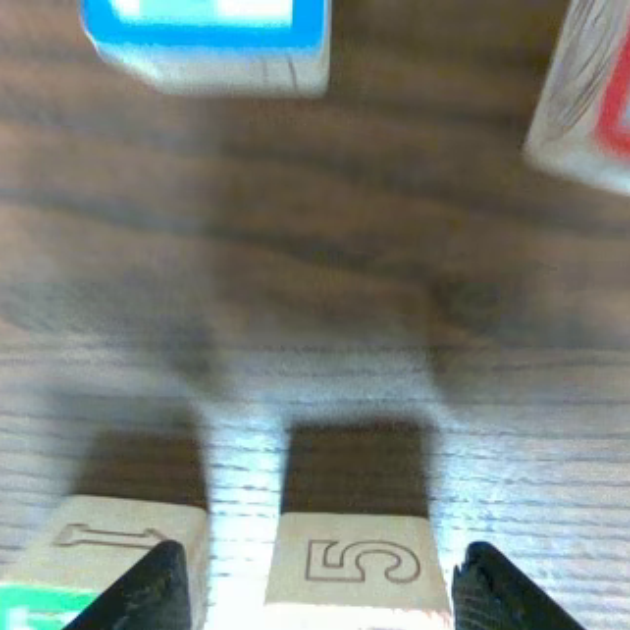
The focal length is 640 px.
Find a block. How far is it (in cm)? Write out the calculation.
Location: (358, 609)
Endpoints: (265, 610), (448, 607)
Size in the image = √((448 − 265)² + (610 − 607)²) = 183 px
True size ≈ 2.7 cm
Distance = focal length × true size ÷ size in the image = 640 × 2.7 ÷ 183 = 9.4 cm
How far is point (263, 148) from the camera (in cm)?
10.9
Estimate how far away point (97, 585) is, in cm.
10.1
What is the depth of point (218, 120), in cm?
10.9
